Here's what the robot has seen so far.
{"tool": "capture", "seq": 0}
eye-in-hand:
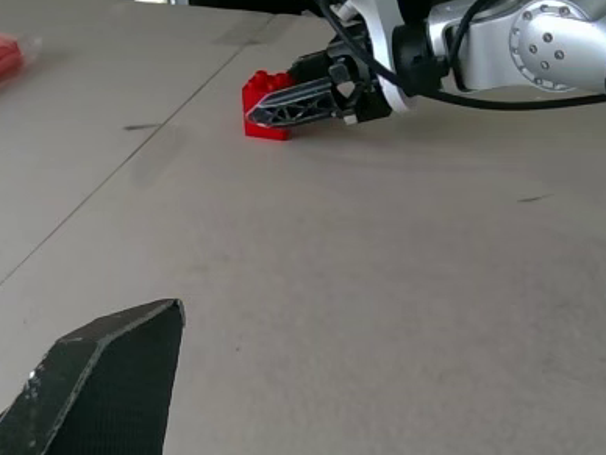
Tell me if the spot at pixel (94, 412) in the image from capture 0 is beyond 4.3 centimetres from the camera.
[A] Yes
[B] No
A
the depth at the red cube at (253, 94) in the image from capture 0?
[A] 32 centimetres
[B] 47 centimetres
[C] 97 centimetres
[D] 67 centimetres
B
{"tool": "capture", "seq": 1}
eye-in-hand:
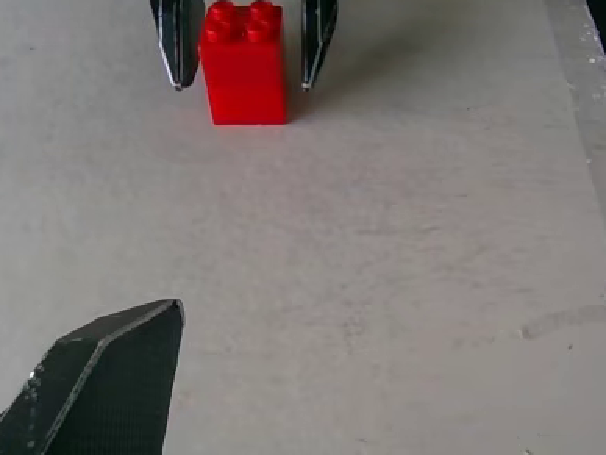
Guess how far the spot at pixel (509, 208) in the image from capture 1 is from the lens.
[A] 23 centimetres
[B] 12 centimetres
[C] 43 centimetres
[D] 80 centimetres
A
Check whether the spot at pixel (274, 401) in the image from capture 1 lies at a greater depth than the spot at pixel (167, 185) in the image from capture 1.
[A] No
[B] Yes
A
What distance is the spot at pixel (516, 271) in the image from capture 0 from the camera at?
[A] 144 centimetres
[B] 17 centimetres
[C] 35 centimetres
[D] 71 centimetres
C
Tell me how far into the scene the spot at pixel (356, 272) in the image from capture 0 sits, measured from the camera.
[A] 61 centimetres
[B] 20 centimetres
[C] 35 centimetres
C
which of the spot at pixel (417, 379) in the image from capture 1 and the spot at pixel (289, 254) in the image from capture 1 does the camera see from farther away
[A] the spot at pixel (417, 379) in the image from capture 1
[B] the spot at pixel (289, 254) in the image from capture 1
B
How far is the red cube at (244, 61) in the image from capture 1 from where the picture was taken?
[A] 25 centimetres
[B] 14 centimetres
A
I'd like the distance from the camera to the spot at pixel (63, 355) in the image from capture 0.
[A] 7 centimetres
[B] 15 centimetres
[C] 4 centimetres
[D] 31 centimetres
A
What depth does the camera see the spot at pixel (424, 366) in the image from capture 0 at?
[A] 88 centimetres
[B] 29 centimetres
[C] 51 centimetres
B
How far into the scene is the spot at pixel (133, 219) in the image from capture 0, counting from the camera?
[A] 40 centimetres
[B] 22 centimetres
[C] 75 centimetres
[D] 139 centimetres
A
